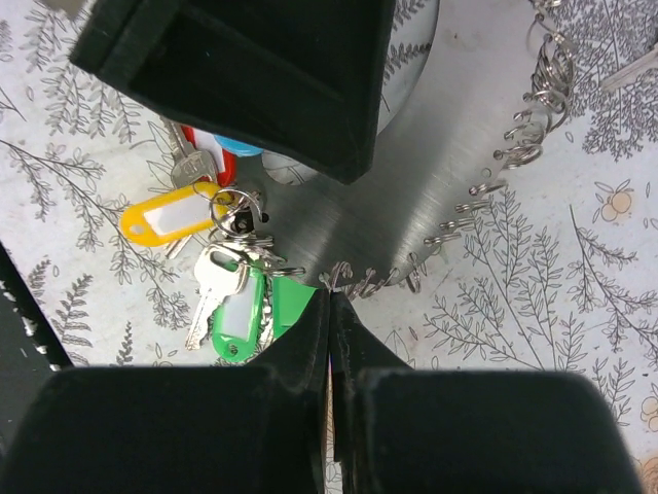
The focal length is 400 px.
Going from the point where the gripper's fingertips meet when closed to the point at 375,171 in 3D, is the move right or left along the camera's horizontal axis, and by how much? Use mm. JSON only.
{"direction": "right", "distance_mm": 20}

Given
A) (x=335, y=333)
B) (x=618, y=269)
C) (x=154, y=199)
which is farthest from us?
(x=618, y=269)

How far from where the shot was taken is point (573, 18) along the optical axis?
0.18m

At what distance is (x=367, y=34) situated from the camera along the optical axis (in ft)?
0.30

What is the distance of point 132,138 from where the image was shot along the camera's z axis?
178mm

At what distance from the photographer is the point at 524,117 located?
0.602 ft

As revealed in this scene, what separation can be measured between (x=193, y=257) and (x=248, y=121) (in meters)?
0.10

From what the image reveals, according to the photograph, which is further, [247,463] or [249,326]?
[249,326]

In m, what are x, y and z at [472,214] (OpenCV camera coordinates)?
(0.065, -0.017, 0.188)

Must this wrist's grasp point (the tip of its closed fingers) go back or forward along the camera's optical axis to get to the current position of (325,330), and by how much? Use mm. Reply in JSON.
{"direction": "back", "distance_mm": 45}

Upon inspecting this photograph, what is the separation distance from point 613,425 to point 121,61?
0.09 m

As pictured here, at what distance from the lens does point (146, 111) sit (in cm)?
17.7

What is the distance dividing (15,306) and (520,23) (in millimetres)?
264

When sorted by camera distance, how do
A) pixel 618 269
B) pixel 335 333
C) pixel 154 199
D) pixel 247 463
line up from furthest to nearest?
pixel 618 269 > pixel 154 199 > pixel 335 333 > pixel 247 463

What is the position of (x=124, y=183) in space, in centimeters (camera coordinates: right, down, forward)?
(-9.4, -3.1, 18.0)

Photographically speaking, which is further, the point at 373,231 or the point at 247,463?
the point at 373,231

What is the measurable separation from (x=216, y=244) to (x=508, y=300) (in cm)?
13.9

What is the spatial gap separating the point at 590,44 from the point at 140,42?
0.20m

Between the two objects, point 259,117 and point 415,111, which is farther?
point 415,111

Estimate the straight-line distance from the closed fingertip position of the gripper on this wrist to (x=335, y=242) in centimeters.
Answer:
4.3

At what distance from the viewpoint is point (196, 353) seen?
19.0 centimetres

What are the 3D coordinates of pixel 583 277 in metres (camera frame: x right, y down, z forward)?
(0.121, 0.012, 0.193)

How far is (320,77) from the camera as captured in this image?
3.90 inches

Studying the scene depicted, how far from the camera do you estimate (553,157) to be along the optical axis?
18.6 cm

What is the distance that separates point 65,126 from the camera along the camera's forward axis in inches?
6.96

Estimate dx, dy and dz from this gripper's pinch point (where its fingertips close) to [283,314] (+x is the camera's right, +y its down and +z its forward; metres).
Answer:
(-0.022, 0.010, 0.038)

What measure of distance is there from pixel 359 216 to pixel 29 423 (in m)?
0.16
